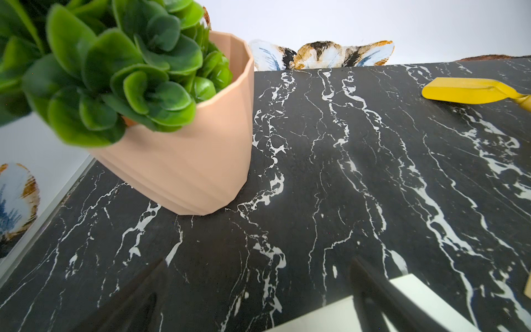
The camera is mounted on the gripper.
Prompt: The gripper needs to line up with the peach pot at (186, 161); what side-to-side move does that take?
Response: From here, 4.5 centimeters left.

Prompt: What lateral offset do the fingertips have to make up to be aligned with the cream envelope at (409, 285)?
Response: 11.3 centimeters right.

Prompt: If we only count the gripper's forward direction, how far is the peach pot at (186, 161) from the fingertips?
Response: 4.0 centimeters ahead.

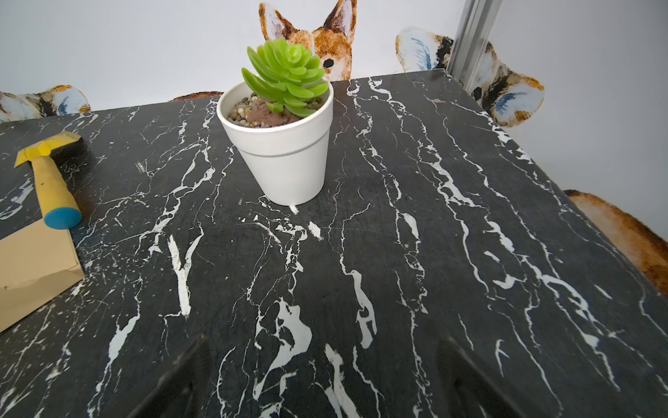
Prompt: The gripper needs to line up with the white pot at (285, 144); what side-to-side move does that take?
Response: From here, 2.9 centimeters left.

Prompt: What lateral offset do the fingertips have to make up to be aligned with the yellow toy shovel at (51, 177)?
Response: 27.8 centimeters left.

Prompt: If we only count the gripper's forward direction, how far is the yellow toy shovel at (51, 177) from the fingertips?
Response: 16.1 centimeters ahead.

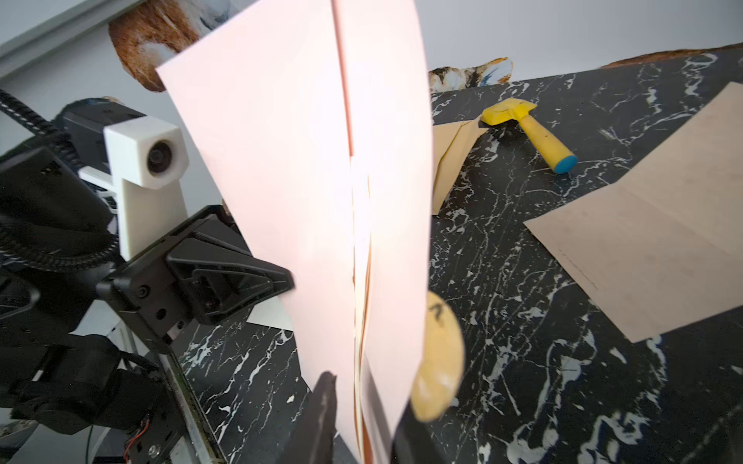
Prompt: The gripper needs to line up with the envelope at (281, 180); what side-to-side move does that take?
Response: From here, 4.3 centimeters left.

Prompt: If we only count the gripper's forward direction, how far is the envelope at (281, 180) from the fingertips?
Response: 7.1 centimeters ahead.

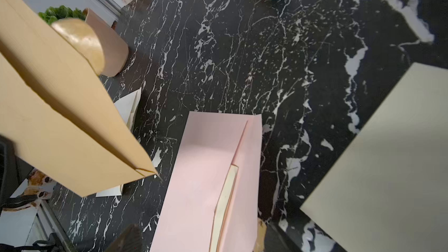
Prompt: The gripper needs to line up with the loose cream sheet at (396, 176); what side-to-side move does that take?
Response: From here, 14.3 centimeters right.

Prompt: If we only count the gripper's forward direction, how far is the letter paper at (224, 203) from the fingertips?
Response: 8.7 centimeters ahead.

